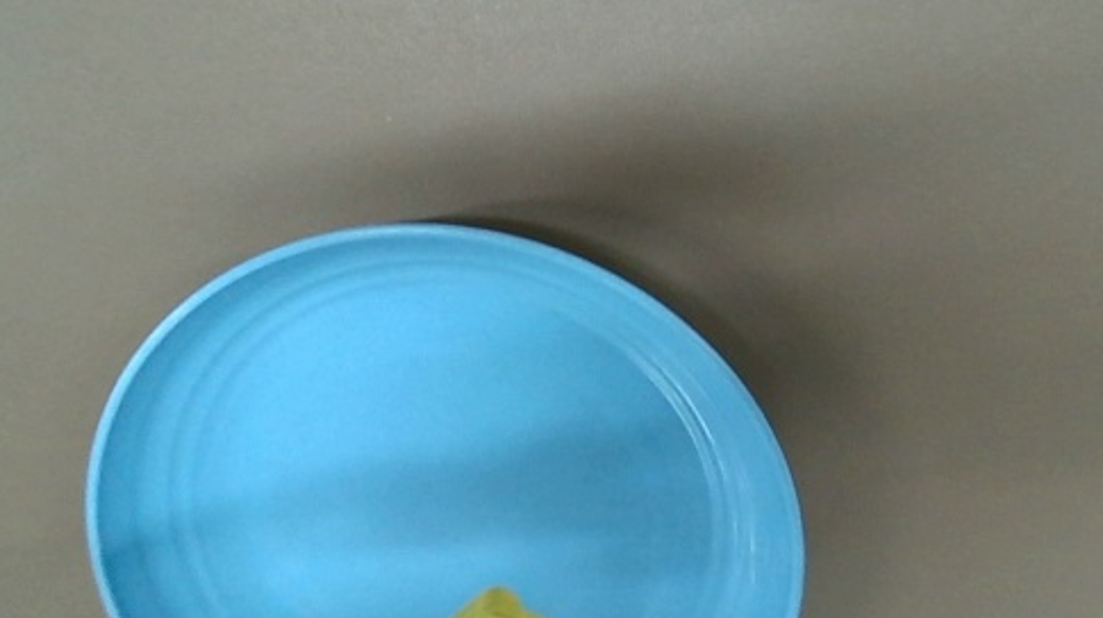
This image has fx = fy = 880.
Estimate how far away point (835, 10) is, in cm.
20.9
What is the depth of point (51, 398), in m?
0.260
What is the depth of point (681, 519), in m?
0.251
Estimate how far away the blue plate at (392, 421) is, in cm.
23.7
